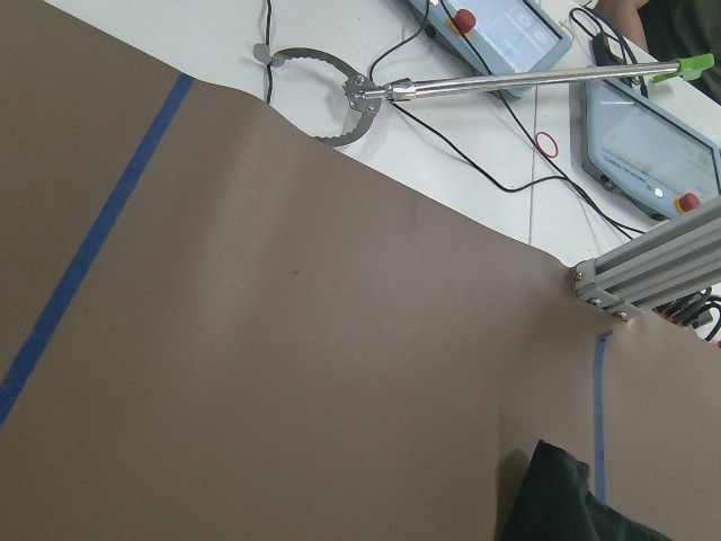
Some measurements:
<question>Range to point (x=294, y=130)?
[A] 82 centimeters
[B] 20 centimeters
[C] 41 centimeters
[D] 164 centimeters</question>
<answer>C</answer>
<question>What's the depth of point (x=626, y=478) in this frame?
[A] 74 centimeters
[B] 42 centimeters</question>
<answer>B</answer>
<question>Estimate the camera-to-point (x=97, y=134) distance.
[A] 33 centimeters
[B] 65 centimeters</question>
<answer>A</answer>
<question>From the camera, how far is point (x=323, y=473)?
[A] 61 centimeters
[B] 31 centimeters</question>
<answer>B</answer>
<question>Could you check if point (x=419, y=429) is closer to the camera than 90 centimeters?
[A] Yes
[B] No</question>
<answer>A</answer>
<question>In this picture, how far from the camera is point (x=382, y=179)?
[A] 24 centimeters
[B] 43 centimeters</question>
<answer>B</answer>
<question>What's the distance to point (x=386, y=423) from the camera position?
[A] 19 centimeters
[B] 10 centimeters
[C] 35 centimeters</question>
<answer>C</answer>
